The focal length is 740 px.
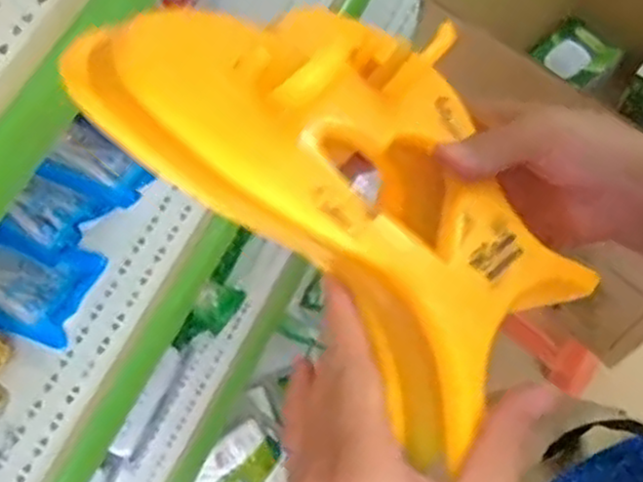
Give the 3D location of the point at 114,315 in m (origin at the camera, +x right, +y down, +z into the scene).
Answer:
(-0.196, 0.071, 0.718)

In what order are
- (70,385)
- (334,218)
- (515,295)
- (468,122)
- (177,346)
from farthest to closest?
(177,346) > (70,385) > (468,122) > (515,295) > (334,218)

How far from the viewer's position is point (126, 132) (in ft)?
1.100

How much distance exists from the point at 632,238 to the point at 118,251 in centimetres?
50.6

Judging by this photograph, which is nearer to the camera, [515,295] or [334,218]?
[334,218]

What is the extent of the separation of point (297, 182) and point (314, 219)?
0.018m

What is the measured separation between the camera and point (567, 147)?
1.205 feet

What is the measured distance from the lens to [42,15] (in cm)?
45.6

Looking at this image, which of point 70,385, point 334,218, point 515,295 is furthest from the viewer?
point 70,385

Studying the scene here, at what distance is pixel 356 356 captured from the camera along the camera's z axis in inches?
11.90

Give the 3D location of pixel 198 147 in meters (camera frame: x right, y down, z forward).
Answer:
(-0.051, -0.039, 0.312)

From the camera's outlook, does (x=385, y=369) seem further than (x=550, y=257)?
No

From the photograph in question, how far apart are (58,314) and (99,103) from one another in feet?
1.382

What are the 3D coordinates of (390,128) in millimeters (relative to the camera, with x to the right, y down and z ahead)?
(34, -55, 361)

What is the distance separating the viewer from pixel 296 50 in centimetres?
36.2

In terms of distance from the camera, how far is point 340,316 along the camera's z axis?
312 mm

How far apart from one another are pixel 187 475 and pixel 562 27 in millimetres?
884

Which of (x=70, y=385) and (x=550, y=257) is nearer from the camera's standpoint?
(x=550, y=257)

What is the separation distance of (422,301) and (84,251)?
1.644 feet

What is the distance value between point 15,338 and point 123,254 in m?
0.122

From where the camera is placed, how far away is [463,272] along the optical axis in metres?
0.336

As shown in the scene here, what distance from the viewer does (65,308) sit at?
28.28 inches

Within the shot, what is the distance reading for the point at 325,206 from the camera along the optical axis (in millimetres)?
312
